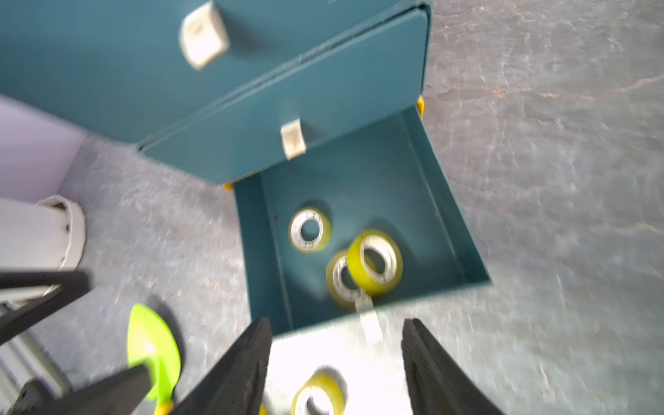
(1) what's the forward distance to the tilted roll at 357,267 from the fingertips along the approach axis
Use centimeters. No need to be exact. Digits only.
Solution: 10
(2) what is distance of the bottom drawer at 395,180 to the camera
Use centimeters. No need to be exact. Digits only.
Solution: 24
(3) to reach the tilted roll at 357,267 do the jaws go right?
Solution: Yes.
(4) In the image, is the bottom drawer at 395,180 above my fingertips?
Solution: Yes.
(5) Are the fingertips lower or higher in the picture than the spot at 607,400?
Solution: Higher.
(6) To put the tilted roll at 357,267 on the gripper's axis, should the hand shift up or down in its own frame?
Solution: down
